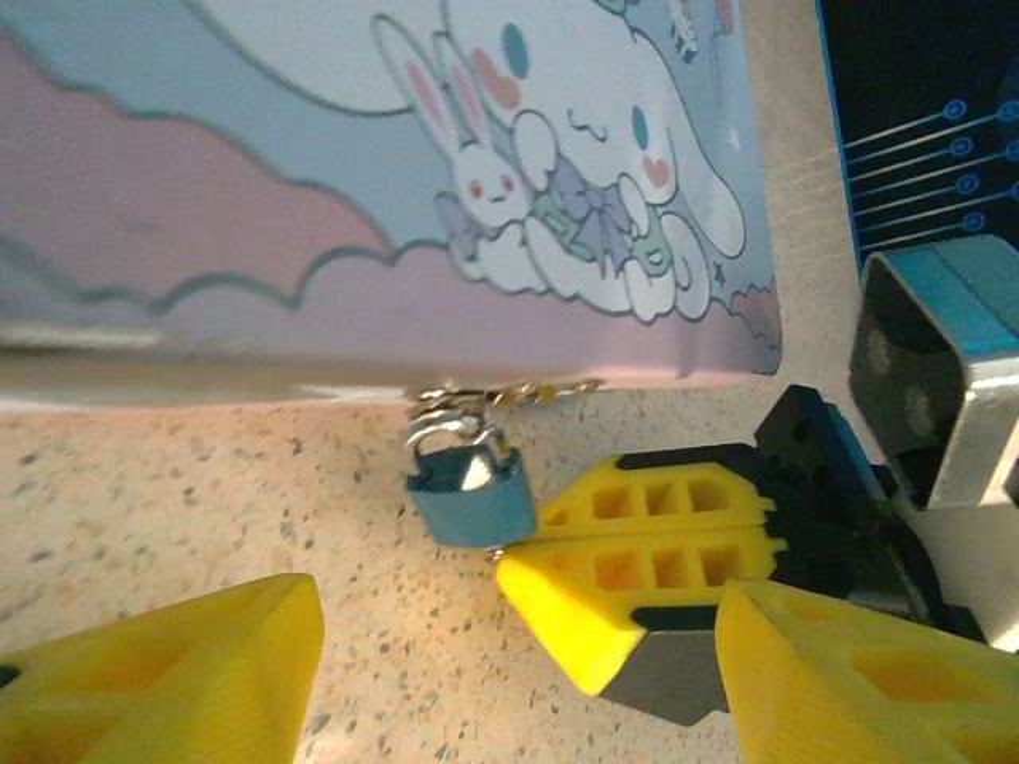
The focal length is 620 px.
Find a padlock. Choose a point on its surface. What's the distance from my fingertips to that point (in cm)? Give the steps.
Where the fingertips would meet: at (517, 608), depth ≈ 9.3 cm
Padlock: at (468, 489), depth ≈ 12.3 cm
Ahead = object depth - fingertip depth = 12.3 - 9.3 = 3.0 cm
Right of the fingertips ≈ -0.9 cm
Down from the fingertips ≈ -1.3 cm
Total distance = √(ahead² + right² + down²) = √(3.0² + (-0.9)² + (-1.3)²) = 3.4 cm
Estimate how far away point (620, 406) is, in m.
0.236
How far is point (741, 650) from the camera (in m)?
0.084
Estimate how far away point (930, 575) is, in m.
0.143
